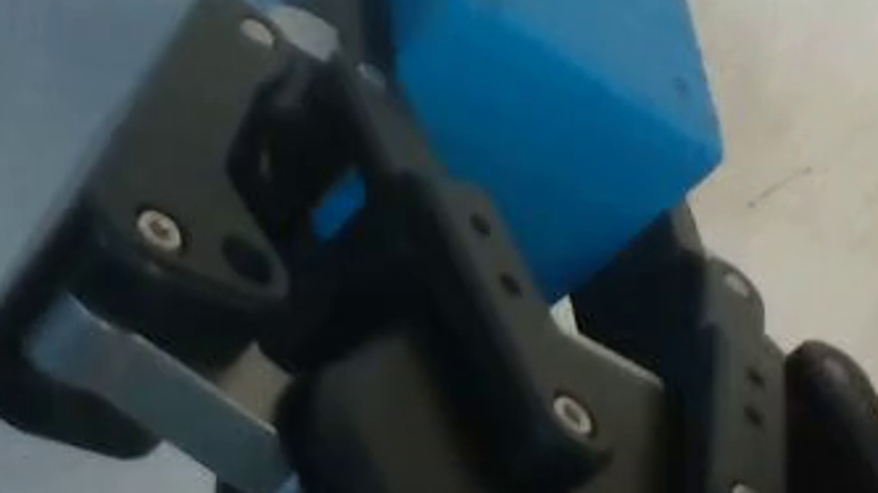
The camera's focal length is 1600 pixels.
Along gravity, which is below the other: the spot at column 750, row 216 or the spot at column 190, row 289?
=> The one that's lower is the spot at column 750, row 216.
